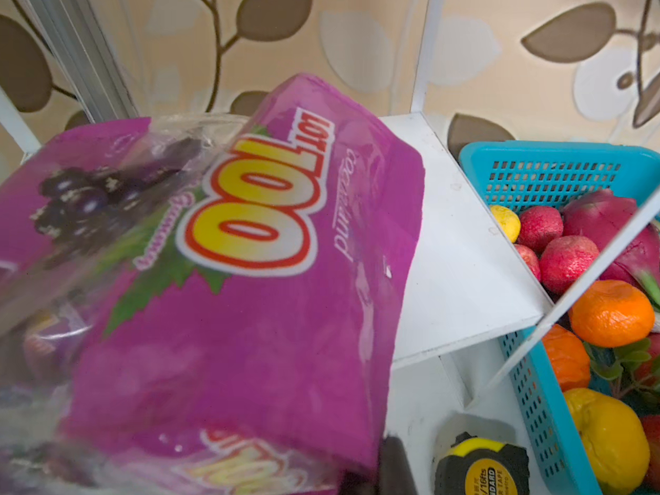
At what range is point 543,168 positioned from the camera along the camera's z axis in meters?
0.388

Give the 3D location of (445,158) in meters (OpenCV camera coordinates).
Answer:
(0.092, -0.065, 0.267)

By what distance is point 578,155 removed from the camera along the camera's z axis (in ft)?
1.240

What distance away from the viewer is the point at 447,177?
25.4 cm

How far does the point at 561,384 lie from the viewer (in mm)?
260

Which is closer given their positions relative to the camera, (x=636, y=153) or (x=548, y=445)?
(x=548, y=445)

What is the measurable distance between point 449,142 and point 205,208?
383 mm

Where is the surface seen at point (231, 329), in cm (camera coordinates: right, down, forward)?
(-1.9, 1.6, 7.5)

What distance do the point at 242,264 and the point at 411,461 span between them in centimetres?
27.4

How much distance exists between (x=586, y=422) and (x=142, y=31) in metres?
0.509

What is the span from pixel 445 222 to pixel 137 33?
1.183ft

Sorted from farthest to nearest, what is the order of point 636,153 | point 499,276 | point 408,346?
point 636,153 → point 499,276 → point 408,346

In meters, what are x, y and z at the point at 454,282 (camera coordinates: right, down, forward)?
(0.074, 0.019, 0.197)

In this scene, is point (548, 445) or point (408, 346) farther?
point (548, 445)

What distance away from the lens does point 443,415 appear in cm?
30.5

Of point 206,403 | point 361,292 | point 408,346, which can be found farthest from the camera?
point 408,346

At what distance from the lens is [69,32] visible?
37.1cm

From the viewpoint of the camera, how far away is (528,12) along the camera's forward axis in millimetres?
308

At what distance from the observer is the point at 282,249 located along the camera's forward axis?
89 mm

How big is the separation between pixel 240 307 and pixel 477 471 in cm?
25.9

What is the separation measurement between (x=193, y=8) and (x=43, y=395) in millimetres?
380

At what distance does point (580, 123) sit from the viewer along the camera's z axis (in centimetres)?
37.3

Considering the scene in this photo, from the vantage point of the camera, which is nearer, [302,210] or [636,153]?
[302,210]
